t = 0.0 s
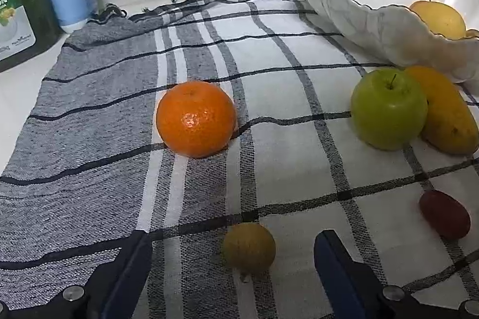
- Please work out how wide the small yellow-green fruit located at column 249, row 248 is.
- 23 mm
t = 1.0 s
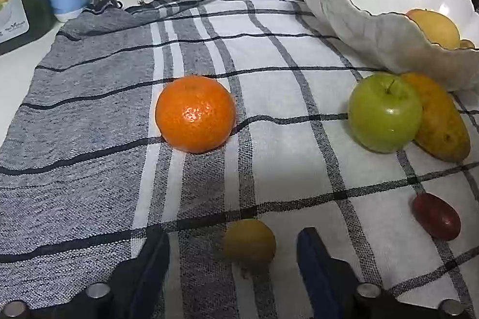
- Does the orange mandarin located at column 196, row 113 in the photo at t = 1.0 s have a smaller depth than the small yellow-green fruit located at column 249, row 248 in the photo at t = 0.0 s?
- Nope
